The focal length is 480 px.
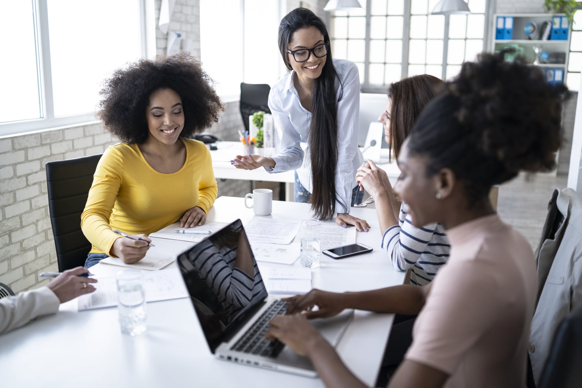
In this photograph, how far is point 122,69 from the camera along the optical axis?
81.5 inches

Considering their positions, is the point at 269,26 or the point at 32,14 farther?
the point at 269,26

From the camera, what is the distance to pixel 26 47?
8.43 ft

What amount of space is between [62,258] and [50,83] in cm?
129

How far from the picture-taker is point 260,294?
4.00 feet

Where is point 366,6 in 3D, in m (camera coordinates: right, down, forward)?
(1.23, -3.06, 7.84)

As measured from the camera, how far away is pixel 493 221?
82 centimetres

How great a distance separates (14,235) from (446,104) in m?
2.40

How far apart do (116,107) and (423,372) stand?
1.68m

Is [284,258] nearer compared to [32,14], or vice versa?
[284,258]

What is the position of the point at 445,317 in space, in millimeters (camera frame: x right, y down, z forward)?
(231, 185, 717)

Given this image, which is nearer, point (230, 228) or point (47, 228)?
point (230, 228)

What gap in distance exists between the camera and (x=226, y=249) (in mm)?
1179

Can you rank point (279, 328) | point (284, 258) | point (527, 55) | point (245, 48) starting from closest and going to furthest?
1. point (279, 328)
2. point (284, 258)
3. point (245, 48)
4. point (527, 55)

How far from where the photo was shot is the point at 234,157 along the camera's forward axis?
126 inches

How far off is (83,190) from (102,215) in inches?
13.5

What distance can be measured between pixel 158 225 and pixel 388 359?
1.03 m

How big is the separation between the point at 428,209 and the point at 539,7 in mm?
7319

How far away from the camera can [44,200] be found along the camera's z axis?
8.68 ft

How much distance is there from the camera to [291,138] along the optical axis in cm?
235

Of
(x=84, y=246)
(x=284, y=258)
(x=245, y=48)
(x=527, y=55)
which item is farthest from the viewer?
(x=527, y=55)

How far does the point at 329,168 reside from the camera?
210 centimetres

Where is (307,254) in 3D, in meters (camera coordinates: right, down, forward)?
(0.05, 0.18, 1.47)
